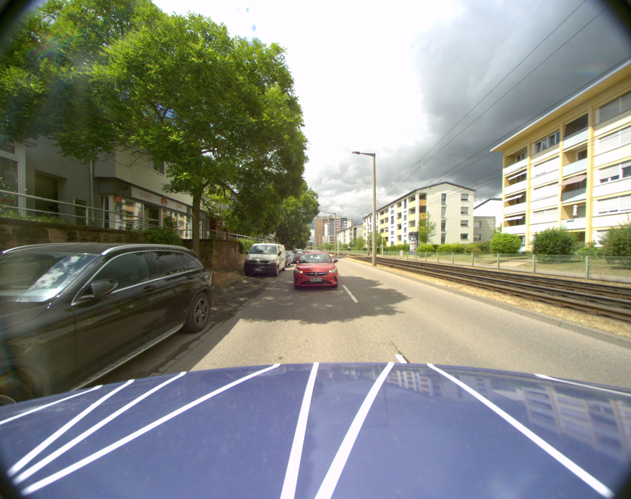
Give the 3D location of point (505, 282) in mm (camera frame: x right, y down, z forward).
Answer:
(9532, 1550, 11223)

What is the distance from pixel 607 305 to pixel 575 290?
8.11ft

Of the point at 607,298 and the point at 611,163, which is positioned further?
the point at 611,163

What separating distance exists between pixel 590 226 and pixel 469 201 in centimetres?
2829

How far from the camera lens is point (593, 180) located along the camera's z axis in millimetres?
19335

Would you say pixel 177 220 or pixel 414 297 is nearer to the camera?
pixel 414 297

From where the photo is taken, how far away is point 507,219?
28.6m

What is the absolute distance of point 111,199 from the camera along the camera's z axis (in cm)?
965

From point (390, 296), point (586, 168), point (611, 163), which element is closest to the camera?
point (390, 296)

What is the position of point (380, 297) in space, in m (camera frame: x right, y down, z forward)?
(2.15, 1.52, 7.45)

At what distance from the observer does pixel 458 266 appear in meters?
19.1

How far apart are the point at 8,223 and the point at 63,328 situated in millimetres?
3483

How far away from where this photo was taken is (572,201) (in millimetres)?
20905

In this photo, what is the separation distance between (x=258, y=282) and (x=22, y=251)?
285 inches

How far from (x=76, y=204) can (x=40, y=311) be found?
9742 millimetres

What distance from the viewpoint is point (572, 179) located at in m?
20.6

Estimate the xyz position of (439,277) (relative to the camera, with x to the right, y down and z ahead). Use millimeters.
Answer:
(6665, 1403, 11997)

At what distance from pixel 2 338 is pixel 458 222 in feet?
179

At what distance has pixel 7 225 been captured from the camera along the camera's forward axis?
3.66m

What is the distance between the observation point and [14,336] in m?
1.72

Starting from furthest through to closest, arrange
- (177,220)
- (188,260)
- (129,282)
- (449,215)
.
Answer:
(449,215), (177,220), (188,260), (129,282)

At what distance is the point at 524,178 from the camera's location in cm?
2780

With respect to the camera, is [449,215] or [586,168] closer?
[586,168]
